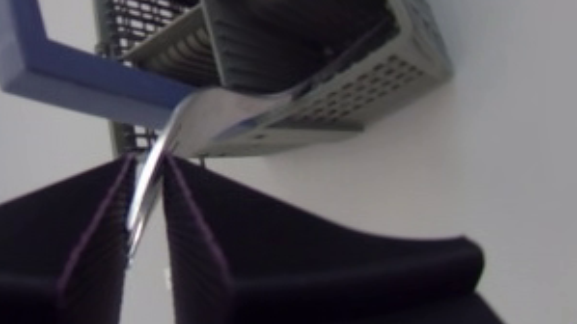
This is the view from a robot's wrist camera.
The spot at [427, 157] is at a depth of 0.242 m.
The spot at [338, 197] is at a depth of 0.271 m.
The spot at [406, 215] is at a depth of 0.249 m.
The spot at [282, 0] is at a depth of 0.192 m.
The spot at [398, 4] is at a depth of 0.147 m.
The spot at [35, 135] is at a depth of 0.469 m.
